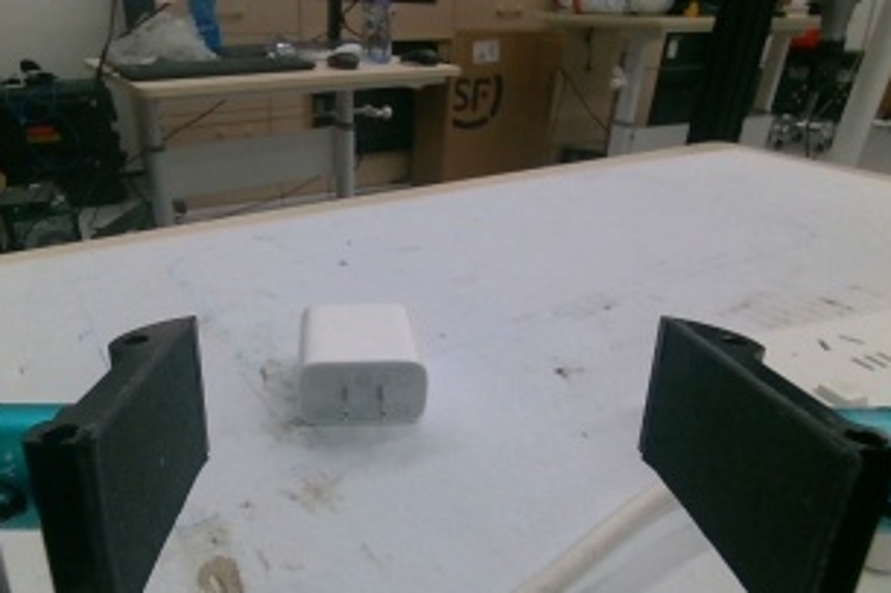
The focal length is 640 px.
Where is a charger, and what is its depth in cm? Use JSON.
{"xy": [360, 369], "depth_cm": 22.8}
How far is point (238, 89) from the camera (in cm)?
135.8
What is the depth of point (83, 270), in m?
0.37
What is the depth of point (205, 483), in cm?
21.3
